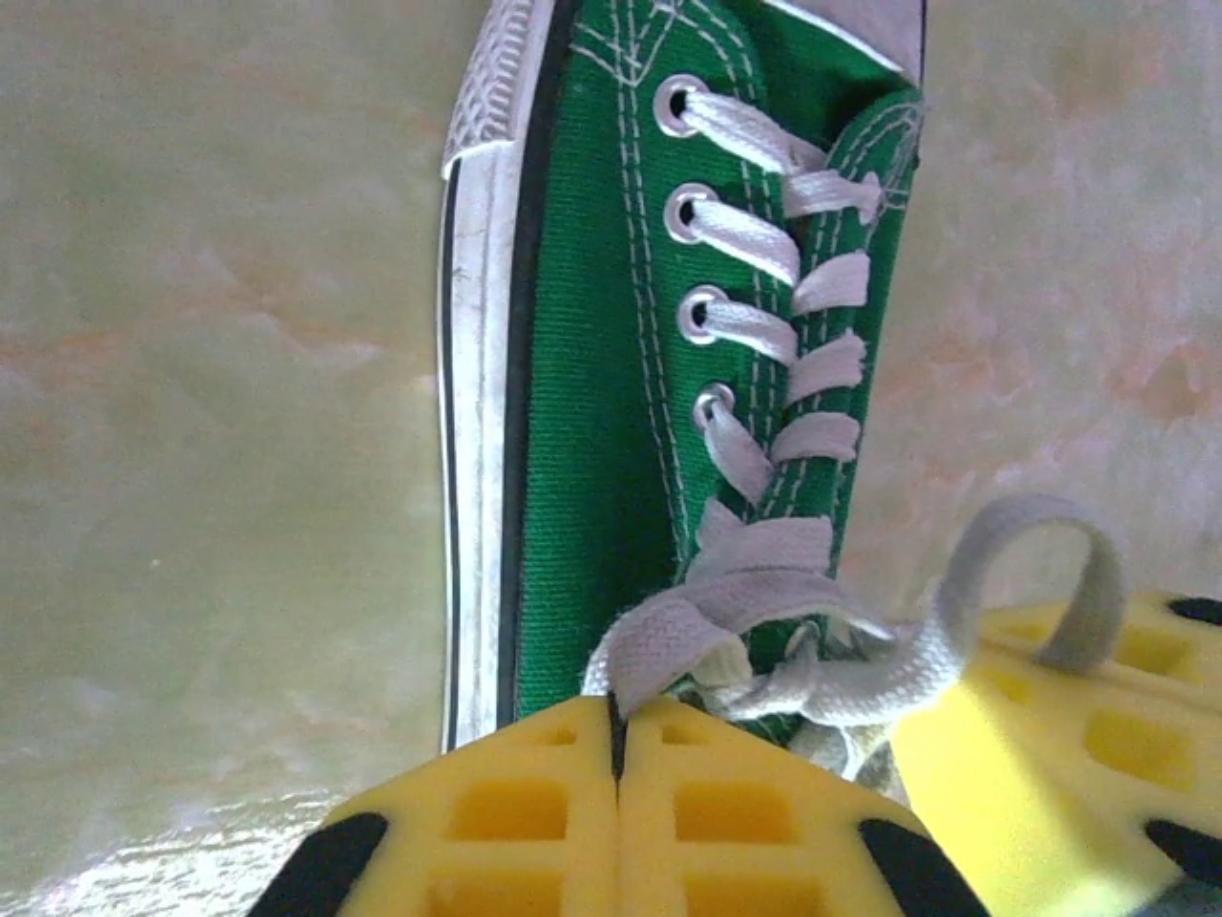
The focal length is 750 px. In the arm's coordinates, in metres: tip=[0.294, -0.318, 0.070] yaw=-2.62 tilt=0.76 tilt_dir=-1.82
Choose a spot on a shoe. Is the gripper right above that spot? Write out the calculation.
Shoe: pixel (611, 383)
Where the gripper would land: (529, 649)
Offset right in the picture ≈ 0.014 m
Offset up in the picture ≈ 0.042 m
Picture right, in the arm's axes = (cos(yaw), sin(yaw)) = (cos(-2.62), sin(-2.62)) = (-0.867, -0.498)
Picture up, in the arm's axes = (-sin(yaw), cos(yaw)) = (0.498, -0.867)
Move = offset right · picture right + offset up · picture up = 0.014 · (-0.867, -0.498) + 0.042 · (0.498, -0.867) = (0.009, -0.043) m
New position = tip + move = (0.294, -0.318) + (0.009, -0.043) = (0.303, -0.361) m
Distance to move = √(0.009² + (-0.043)²) = 0.044 m
Lined up (within 0.02 m)? 0.044 ≥ 0.02, so no
